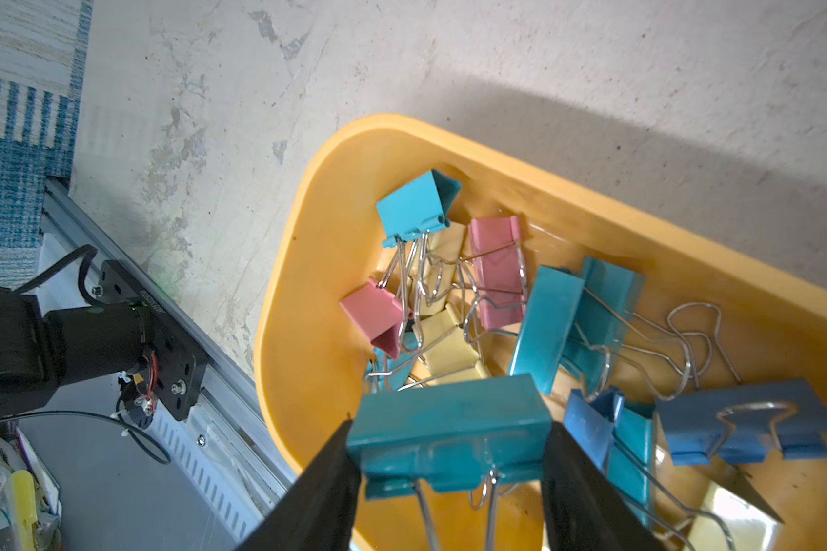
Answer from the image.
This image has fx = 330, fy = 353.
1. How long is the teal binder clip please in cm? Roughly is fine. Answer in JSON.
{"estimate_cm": 5}
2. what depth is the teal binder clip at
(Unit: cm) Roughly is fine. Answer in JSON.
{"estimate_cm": 8}
